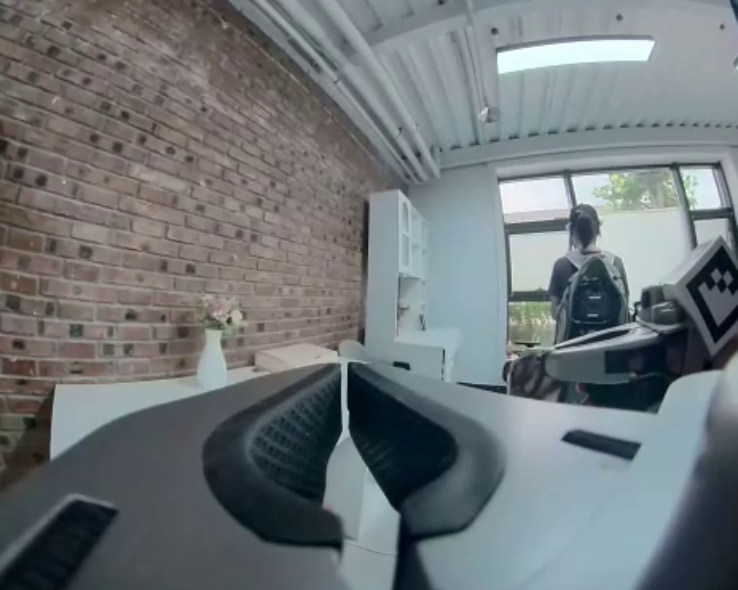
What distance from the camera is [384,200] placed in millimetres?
1911

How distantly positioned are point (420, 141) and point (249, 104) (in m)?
1.716

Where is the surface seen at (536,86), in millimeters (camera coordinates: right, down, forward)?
(1717, -1904, 1570)

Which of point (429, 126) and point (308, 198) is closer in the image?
point (308, 198)

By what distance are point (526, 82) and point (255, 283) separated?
112.43 inches

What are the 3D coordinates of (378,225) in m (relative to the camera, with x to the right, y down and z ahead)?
(0.085, -0.571, 1.936)

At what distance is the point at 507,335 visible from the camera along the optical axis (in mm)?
2836

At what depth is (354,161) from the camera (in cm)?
184.4

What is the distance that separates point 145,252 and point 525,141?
12.250 feet

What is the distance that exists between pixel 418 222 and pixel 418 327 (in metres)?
1.087

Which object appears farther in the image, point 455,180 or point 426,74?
point 455,180

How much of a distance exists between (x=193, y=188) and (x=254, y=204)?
1.025 ft

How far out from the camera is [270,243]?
1130 millimetres

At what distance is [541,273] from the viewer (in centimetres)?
286.0

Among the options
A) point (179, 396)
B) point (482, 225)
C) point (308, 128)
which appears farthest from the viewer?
point (482, 225)

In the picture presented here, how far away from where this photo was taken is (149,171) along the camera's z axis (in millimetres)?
568

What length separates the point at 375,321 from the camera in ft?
6.352

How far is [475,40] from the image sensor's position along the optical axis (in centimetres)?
118.0

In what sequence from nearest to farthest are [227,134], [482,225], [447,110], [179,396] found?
[179,396], [227,134], [447,110], [482,225]

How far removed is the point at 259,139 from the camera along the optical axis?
0.973m

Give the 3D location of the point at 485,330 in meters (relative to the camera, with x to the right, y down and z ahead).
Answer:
(1.395, 0.460, 2.840)

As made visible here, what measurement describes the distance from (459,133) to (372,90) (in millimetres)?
1538

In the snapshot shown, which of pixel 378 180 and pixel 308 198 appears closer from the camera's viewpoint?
pixel 308 198
